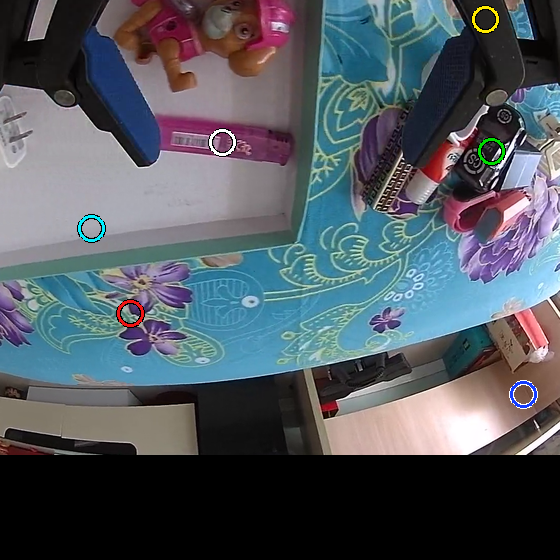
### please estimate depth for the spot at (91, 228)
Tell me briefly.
Roughly 19.3 centimeters.

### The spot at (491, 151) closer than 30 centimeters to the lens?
Yes.

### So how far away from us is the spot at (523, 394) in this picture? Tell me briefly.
About 110.3 centimeters.

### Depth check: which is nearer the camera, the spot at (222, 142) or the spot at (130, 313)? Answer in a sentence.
It's the spot at (222, 142).

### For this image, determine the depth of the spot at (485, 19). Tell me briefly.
4.3 centimeters.

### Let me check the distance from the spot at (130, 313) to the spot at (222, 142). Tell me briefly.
roughly 18.0 centimeters

